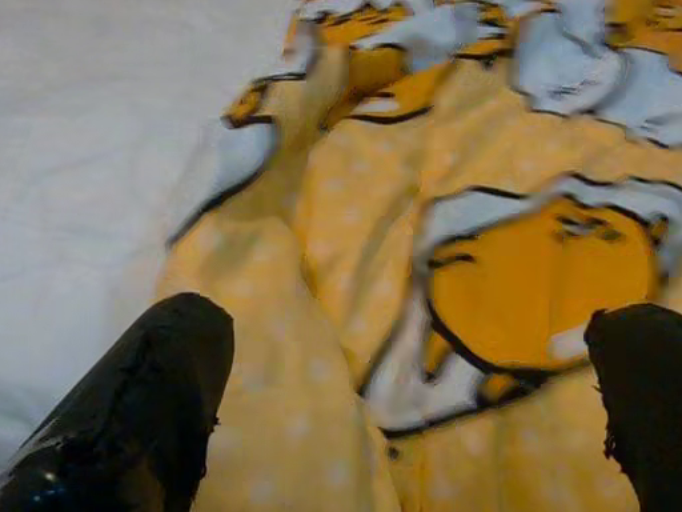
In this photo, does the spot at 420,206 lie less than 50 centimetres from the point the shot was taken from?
yes
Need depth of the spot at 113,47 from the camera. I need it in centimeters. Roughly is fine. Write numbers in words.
fifty-seven centimetres
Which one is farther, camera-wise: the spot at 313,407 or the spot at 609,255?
the spot at 609,255
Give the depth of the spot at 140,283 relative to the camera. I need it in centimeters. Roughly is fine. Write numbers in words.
thirty-four centimetres
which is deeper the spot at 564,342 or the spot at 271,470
the spot at 564,342
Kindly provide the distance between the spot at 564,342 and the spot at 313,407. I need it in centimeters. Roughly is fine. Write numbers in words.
thirteen centimetres
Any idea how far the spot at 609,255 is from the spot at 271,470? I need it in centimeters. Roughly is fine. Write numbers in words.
twenty-two centimetres
